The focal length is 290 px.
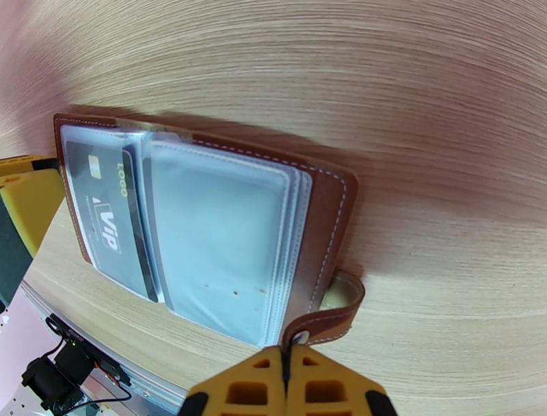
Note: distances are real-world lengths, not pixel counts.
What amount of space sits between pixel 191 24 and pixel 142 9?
0.090ft

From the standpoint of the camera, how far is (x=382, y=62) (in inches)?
2.68

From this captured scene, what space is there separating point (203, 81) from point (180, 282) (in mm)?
88

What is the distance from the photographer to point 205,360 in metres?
0.18

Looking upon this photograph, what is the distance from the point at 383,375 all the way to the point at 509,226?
107 mm

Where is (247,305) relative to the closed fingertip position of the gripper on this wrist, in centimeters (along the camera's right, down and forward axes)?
(-1.7, -1.1, 2.7)

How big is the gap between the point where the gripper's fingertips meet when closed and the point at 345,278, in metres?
0.04

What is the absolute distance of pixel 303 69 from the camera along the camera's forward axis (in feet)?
0.25

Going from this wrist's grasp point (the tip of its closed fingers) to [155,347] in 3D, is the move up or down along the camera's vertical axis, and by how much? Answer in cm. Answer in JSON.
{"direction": "down", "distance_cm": 6.5}

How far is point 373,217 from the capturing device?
0.304 feet

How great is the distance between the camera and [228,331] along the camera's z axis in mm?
132

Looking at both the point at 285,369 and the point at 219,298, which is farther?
the point at 219,298

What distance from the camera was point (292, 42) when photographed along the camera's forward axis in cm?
7.3

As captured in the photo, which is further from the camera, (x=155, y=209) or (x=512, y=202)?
(x=155, y=209)

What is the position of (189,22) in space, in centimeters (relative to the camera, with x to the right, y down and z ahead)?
(-3.2, -6.5, 7.6)

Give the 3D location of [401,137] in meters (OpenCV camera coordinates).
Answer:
(0.035, -0.023, 0.077)

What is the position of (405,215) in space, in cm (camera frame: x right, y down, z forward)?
(4.0, 0.0, 8.8)

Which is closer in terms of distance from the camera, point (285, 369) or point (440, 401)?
point (285, 369)

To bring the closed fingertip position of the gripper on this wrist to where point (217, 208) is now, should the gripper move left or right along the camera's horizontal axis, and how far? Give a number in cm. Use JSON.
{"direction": "left", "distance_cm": 2.4}

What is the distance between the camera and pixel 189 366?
20.2 centimetres

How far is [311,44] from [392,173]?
0.05m

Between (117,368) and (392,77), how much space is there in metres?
0.43

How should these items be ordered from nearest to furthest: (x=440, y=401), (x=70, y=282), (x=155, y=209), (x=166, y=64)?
(x=166, y=64), (x=155, y=209), (x=440, y=401), (x=70, y=282)

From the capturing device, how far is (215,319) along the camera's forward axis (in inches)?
5.11

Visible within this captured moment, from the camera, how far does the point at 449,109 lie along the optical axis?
68 mm

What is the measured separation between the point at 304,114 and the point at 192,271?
0.258 feet

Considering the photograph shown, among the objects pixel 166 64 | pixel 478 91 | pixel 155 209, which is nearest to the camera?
pixel 478 91
